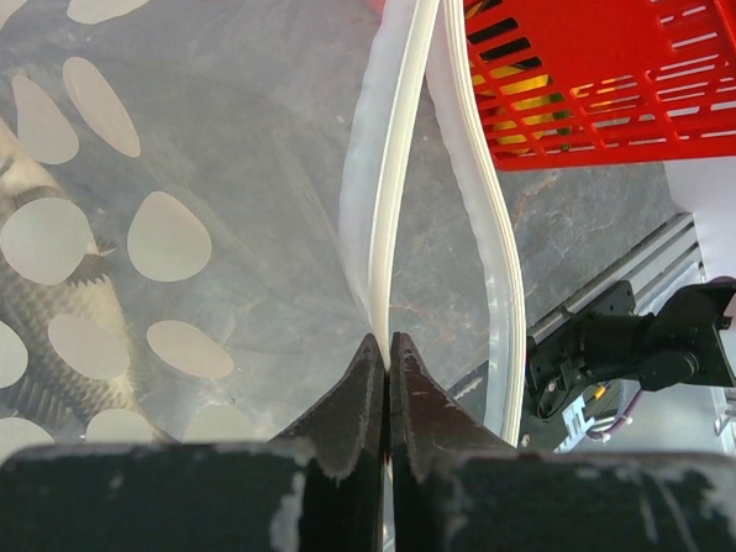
Along the viewing direction, how far away is the grey fish located at x=11, y=277?
(a) 26.0 centimeters
(b) 39.9 centimeters
(c) 17.0 centimeters
-> a
Along the viewing direction, how far away is the bag located at x=234, y=129?
(a) 33.0 centimeters
(b) 66.4 centimeters
-> a
Along the viewing direction, how far away is the red basket located at x=653, y=67?
(a) 101.2 centimeters
(b) 54.8 centimeters
(c) 187.1 centimeters
(d) 29.7 centimeters
-> d
Along the viewing direction, how far away is the point at x=99, y=26?
(a) 15.4 centimeters
(b) 28.6 centimeters
-> b
Along the viewing direction, how far away is the point at x=735, y=401?
(a) 149.9 centimeters
(b) 73.6 centimeters
(c) 36.2 centimeters
(d) 305.0 centimeters
-> b
Along the viewing direction, how far away is the point at x=564, y=178?
(a) 53.2 centimeters
(b) 99.1 centimeters
-> a
